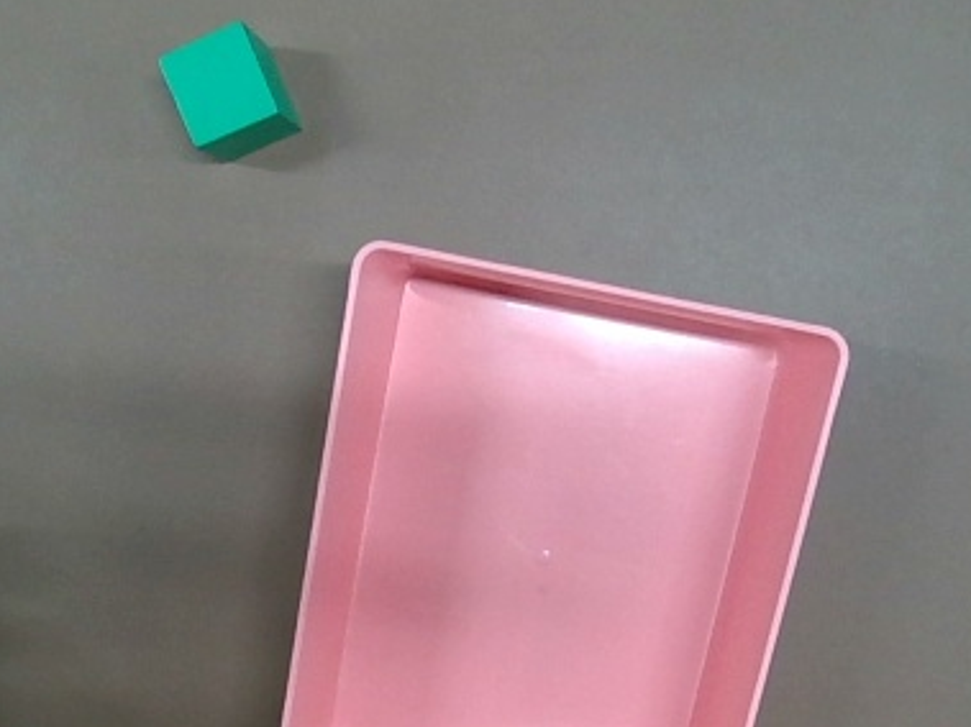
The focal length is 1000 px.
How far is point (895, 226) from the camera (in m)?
0.55
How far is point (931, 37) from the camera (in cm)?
52.9
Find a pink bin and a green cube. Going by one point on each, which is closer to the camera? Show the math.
Pink bin: at (567, 477), depth ≈ 58.9 cm
Green cube: at (236, 111), depth ≈ 51.2 cm
Compare the depths: 51.2 < 58.9
Closer to the camera: green cube
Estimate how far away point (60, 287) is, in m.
0.58
